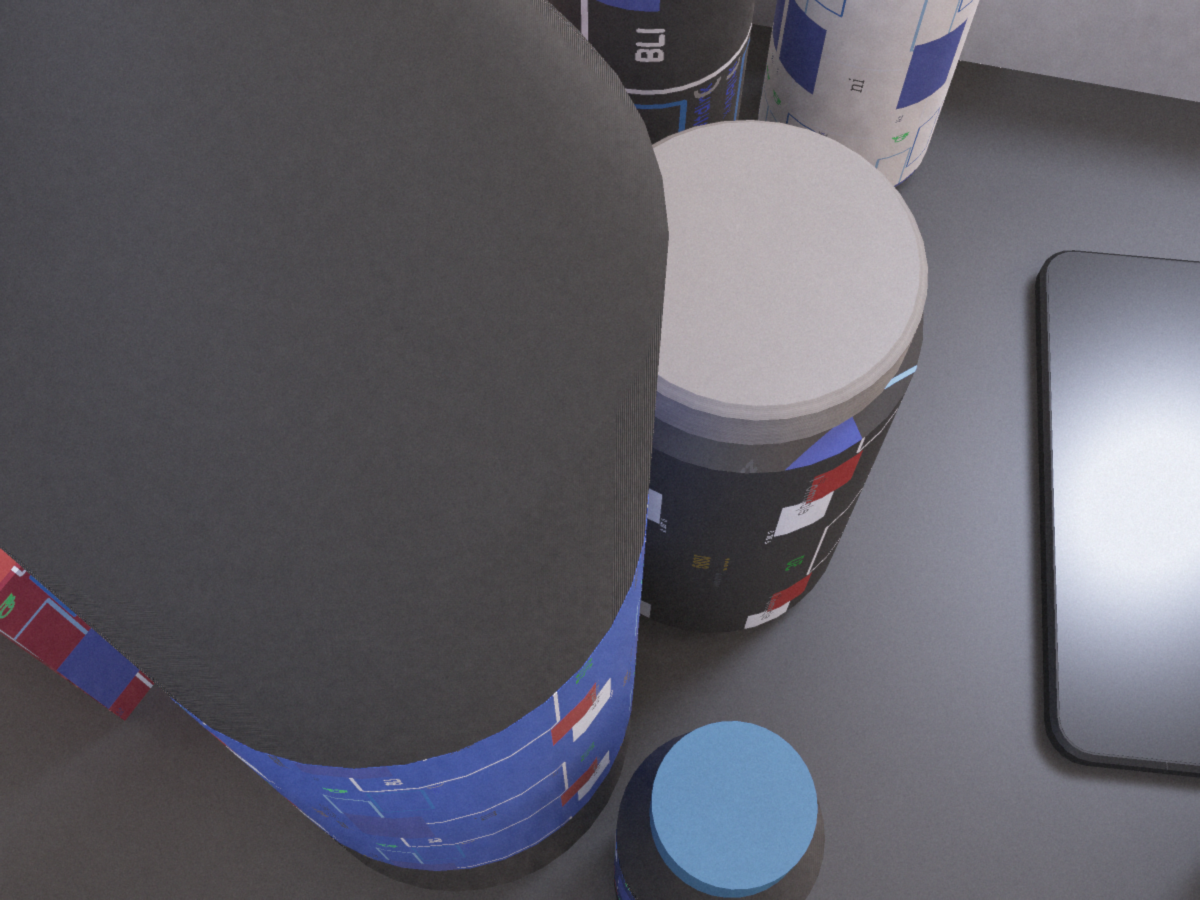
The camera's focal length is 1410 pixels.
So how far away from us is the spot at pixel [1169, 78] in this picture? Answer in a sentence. In this image, the depth of the spot at pixel [1169, 78] is roughly 442mm.
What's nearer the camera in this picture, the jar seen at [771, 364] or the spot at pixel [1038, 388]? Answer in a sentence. Out of the jar seen at [771, 364] and the spot at pixel [1038, 388], closest to the camera is the jar seen at [771, 364].
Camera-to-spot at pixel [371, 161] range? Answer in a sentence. In this image, the depth of the spot at pixel [371, 161] is roughly 116mm.
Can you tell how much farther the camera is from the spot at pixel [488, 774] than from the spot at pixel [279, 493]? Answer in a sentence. The depth of the spot at pixel [488, 774] minus the depth of the spot at pixel [279, 493] comes out to 103mm.
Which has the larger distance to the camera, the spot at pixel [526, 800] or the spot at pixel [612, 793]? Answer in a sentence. As for the spot at pixel [526, 800] and the spot at pixel [612, 793], the farther away is the spot at pixel [612, 793].
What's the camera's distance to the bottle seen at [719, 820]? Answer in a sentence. The estimated depth of the bottle seen at [719, 820] from the camera is 254mm.
